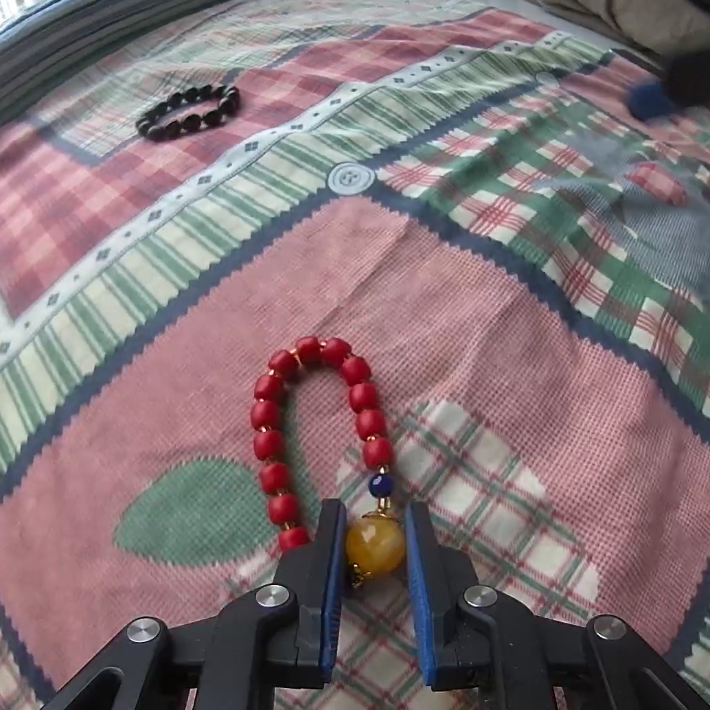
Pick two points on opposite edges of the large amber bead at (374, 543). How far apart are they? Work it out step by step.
Actual size ≈ 1.8 cm
Endpoints: (368, 514), (381, 574)
Size in pixels = √((381 − 368)² + (574 − 514)²) = 61 px
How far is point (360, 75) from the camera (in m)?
0.240
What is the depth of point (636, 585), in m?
0.113
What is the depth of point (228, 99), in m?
0.213
